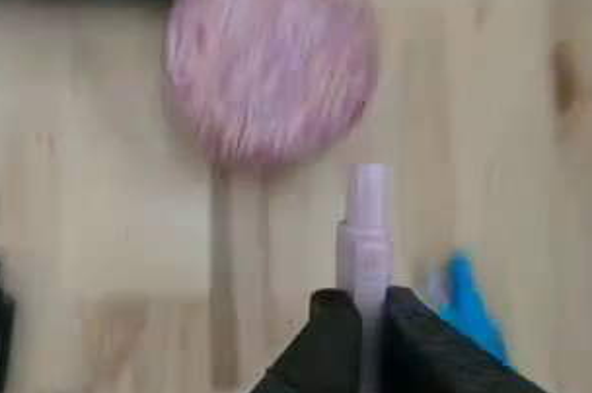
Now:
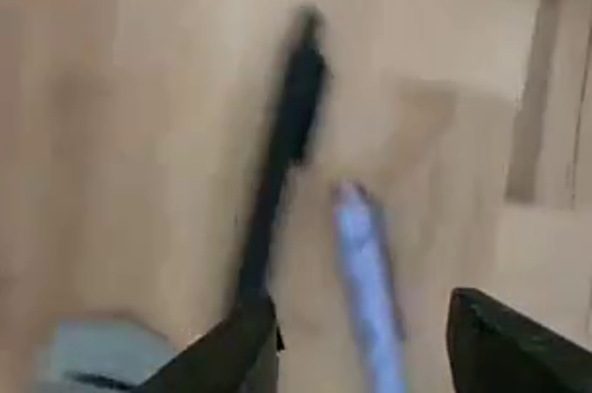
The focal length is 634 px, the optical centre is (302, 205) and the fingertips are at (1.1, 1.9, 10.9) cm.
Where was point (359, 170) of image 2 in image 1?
[60, 388]
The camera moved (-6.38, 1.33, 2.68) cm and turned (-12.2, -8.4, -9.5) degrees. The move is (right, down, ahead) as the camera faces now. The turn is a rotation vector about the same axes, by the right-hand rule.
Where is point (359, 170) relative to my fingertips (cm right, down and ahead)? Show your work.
Same point in image 1: (60, 388)
Lens distortion: small
With the camera's turn undone = (60, 388) rotated by (12.2, 8.4, 9.5) degrees = (153, 212)
Shift in x = 153 - 359 = -206 px
Pixels from centre = 153 - 302 = -149 px
Depth = (focal length * move right - pixels from centre * move ahead) / shift = (634 * (-6.38) - (-149) * 2.68) / (-206) = (-4044.92 - (-399.32)) / (-206) = -3645.6 / (-206) = 17.7 cm
Right of the camera = (x - centre x) * depth / focal length = (359 - 302) * 17.7 / 634 = 1.6 cm
Down from the camera = (y - centre y) * depth / focal length = (170 - 205) * 17.7 / 634 = -1.0 cm
Offset = (right, down, depth) - fingertips = (1.6, -1.0, 17.7) - (1.1, 1.9, 10.9) = (0.5, -2.9, 6.8) cm
Between the fingers? no
